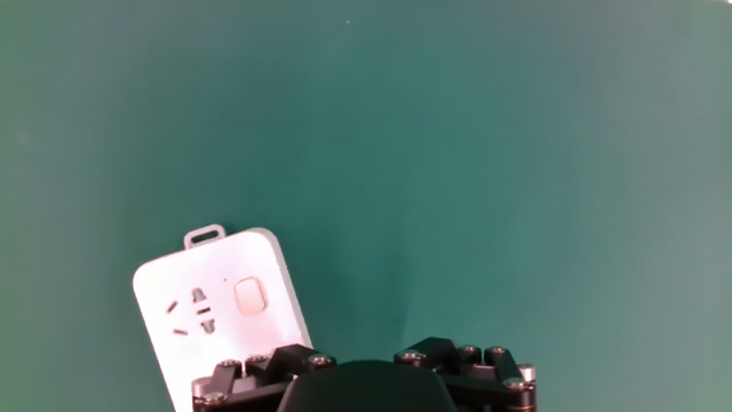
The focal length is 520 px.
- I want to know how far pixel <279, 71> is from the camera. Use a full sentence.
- The z-distance from the camera to pixel <279, 71> is 28.7 cm.
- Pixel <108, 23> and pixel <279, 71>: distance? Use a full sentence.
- Measured in 3D, the distance from pixel <108, 23> to pixel <279, 71> is 9.6 cm.
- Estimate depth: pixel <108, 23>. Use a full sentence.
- Pixel <108, 23> appears at a camera distance of 28.3 cm.
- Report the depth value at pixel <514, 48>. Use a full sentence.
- From the viewpoint of this photo, pixel <514, 48> is 29.1 cm away.
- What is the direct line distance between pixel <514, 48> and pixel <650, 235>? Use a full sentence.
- As the crow flies, pixel <514, 48> to pixel <650, 235> is 13.3 cm.
